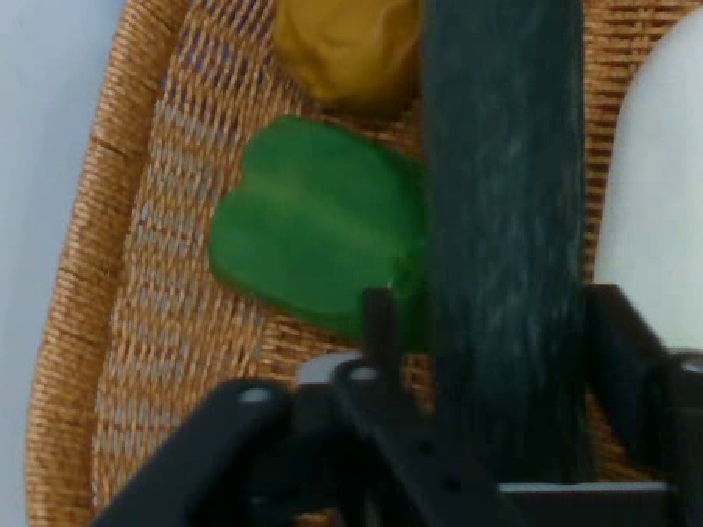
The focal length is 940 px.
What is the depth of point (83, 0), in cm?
51.9
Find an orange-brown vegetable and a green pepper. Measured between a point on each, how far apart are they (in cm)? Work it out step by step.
Orange-brown vegetable: at (346, 5), depth ≈ 31.5 cm
Green pepper: at (314, 234), depth ≈ 28.8 cm
Offset across the image ≈ 7.7 cm
Depth offset = 31.5 - 28.8 = 2.7 cm
Straight-line distance = √(offset across the image² + depth offset²) = √(7.7² + 2.7²) = 8.2 cm
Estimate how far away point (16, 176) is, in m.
0.470
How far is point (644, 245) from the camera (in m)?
0.251
